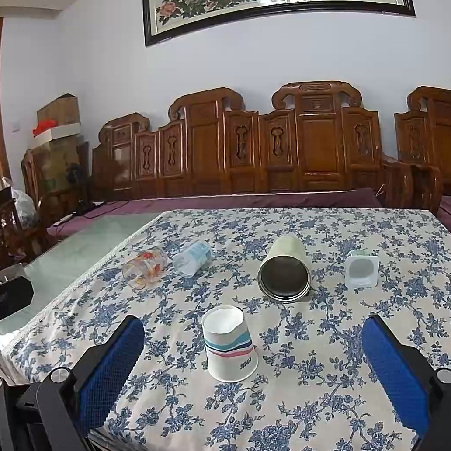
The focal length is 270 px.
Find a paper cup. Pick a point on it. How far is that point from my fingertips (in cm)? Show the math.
Where the fingertips would meet: at (255, 317), depth ~ 12.9 cm
Paper cup: at (233, 360), depth ~ 31.2 cm
Forward = object depth - fingertip depth = 31.2 - 12.9 = 18.3 cm
Right of the fingertips ~ -2.5 cm
Down from the fingertips ~ 10.9 cm
Distance = sqrt(forward**2 + right**2 + down**2) = sqrt(18.3**2 + (-2.5)**2 + 10.9**2) = 21.4 cm
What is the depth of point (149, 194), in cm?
180.0
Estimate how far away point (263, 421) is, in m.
0.264
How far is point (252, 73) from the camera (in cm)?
142.5
